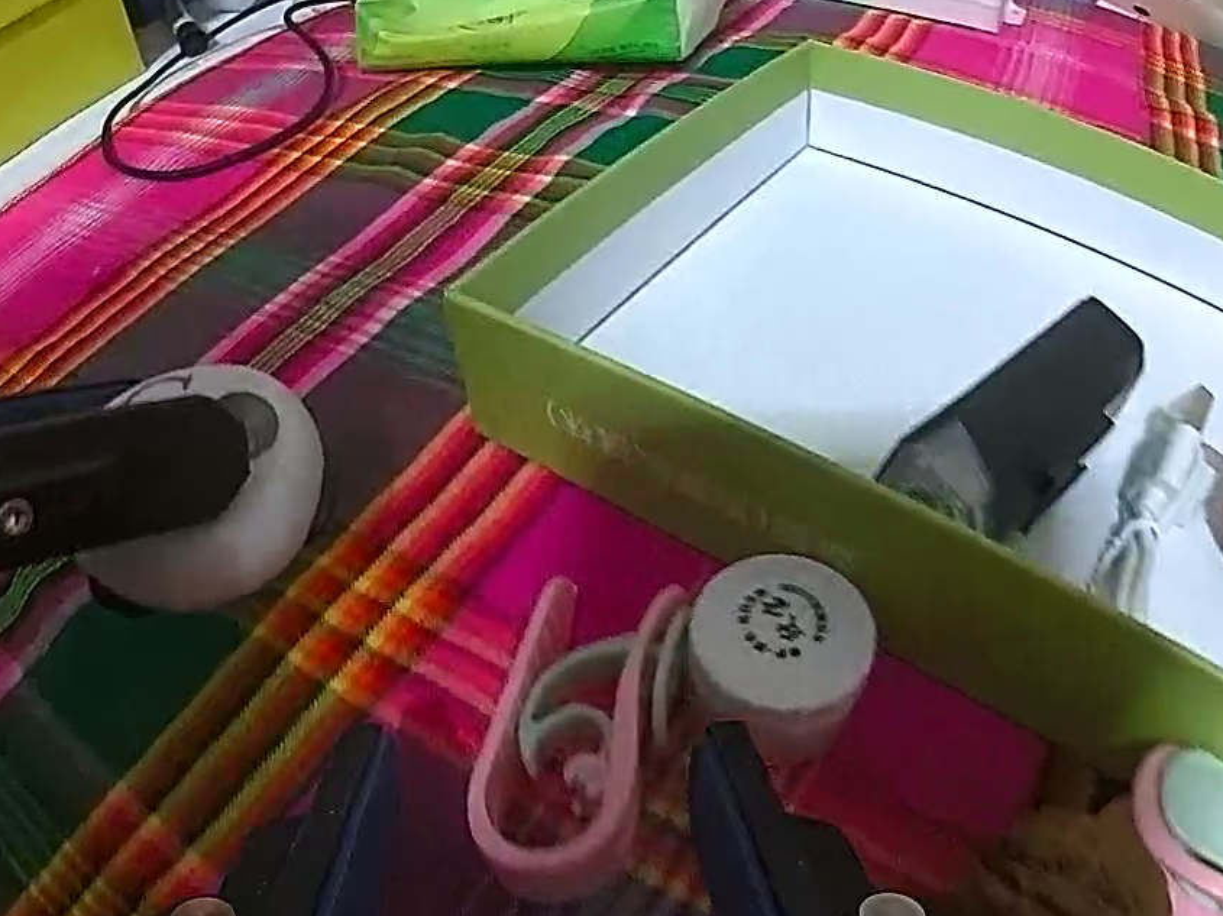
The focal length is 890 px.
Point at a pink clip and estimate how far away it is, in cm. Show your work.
Location: (594, 751)
Endpoints: (491, 718), (645, 753)
Size in pixels = sqrt((645 - 491)^2 + (753 - 718)^2) = 158 px
Real size: about 2.1 cm
Depth = focal length * real size / size in pixels = 890 * 2.1 / 158 = 11.8 cm
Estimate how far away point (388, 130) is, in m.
0.28
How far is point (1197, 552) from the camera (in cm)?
13.7
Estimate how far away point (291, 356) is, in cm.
20.5
